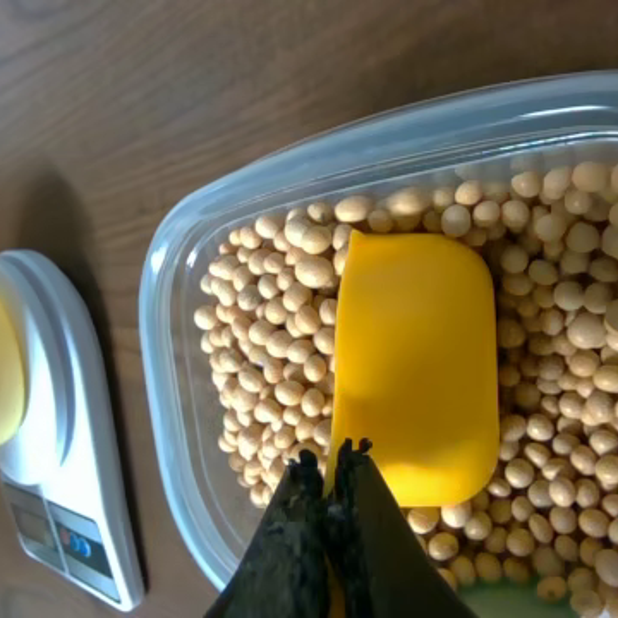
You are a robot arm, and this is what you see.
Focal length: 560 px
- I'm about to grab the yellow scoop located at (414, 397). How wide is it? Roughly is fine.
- 3 cm
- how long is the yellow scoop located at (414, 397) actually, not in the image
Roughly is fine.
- 6 cm
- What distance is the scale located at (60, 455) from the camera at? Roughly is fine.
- 32 cm
